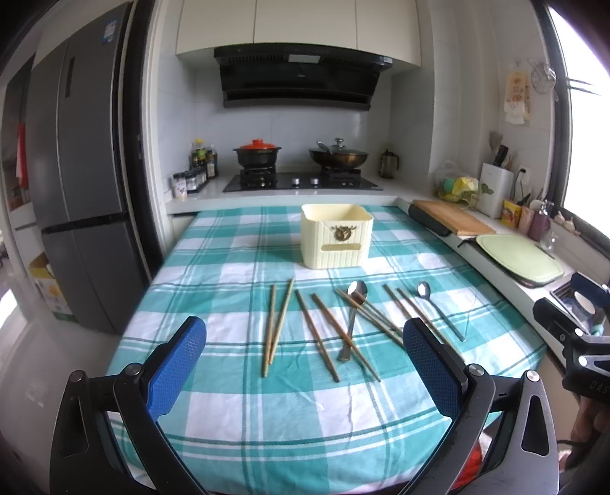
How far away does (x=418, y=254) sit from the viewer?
0.643 m

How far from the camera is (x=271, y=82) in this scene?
1036mm

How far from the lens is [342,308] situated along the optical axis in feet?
1.477

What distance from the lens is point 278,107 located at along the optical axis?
4.083 feet

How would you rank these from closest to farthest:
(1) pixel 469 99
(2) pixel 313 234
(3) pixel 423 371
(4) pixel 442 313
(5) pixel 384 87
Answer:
(3) pixel 423 371 → (4) pixel 442 313 → (2) pixel 313 234 → (1) pixel 469 99 → (5) pixel 384 87

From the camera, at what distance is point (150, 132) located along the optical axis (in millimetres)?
667

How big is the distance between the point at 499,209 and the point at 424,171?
454 millimetres

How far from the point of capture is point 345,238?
0.537 meters

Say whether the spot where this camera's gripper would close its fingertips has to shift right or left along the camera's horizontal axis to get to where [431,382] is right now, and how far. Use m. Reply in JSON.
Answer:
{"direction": "right", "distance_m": 0.054}

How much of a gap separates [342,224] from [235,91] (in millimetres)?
1083

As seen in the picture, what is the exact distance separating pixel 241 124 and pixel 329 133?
0.559 meters

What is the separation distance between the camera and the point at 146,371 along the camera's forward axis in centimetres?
6.3

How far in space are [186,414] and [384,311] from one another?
393mm

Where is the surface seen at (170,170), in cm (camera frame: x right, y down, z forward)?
(-61.0, -37.8, 91.9)

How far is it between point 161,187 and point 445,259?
108.0cm

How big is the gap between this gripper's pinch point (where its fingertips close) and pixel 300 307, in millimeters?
329

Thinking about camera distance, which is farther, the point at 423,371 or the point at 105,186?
the point at 105,186

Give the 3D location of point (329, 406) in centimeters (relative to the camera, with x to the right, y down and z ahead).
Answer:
(3.6, 20.8, 26.7)

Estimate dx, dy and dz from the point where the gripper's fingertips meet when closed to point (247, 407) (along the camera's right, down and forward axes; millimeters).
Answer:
(-75, 175, 129)

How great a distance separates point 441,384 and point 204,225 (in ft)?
2.804

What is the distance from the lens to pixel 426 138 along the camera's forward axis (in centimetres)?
100.5

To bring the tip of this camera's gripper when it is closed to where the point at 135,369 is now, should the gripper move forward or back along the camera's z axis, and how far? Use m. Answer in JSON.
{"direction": "back", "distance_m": 0.068}

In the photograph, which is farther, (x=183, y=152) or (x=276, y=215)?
(x=183, y=152)

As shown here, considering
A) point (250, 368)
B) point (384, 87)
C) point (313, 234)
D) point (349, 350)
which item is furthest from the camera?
point (384, 87)

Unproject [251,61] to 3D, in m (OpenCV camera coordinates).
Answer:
(-0.268, -0.988, 0.904)

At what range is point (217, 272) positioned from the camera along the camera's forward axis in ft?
1.790

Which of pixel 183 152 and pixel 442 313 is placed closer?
pixel 442 313
